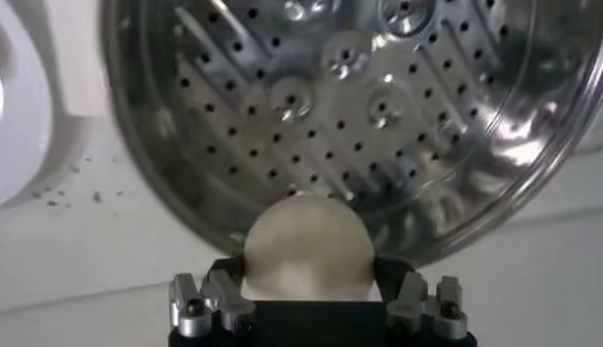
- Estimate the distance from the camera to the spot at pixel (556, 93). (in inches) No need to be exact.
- Approximately 11 inches
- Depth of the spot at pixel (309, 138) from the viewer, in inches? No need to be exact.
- Approximately 12 inches
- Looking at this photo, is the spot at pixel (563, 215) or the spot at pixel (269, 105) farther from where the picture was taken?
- The spot at pixel (563, 215)
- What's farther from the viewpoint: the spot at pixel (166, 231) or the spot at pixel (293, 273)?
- The spot at pixel (166, 231)
